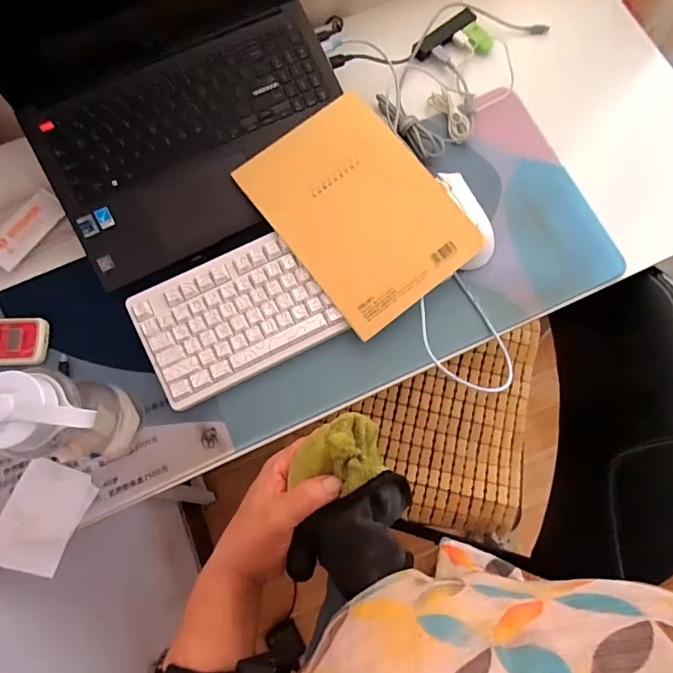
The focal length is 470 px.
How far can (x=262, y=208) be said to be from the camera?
0.56m

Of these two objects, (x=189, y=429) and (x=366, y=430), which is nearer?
(x=366, y=430)

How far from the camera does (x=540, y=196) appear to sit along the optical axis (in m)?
0.61

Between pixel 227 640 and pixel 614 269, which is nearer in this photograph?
pixel 227 640

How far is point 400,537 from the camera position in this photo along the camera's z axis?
0.81 meters

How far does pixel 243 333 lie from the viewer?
1.751 feet

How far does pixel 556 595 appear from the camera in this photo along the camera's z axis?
0.26 meters

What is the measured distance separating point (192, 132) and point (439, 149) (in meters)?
0.30

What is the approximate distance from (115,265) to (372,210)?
313mm

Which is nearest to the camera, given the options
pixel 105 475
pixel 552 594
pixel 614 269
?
pixel 552 594

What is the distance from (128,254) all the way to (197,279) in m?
0.10

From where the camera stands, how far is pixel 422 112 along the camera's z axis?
2.111 ft

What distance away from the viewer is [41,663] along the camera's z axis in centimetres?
59.0

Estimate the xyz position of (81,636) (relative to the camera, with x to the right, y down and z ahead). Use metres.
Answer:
(-0.355, 0.417, 0.651)

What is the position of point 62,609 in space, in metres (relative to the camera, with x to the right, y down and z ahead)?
(-0.373, 0.372, 0.638)

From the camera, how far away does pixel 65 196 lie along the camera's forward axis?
55.2 cm

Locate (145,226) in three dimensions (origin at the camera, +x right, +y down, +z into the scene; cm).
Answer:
(-22.9, -13.2, 56.3)

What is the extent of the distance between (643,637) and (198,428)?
1.443 ft

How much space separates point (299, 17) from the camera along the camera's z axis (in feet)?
1.90

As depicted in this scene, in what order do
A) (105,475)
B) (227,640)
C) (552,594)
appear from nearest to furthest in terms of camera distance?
1. (552,594)
2. (227,640)
3. (105,475)

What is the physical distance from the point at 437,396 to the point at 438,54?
0.56 meters

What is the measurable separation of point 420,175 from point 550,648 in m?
0.47

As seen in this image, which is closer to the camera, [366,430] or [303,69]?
[366,430]
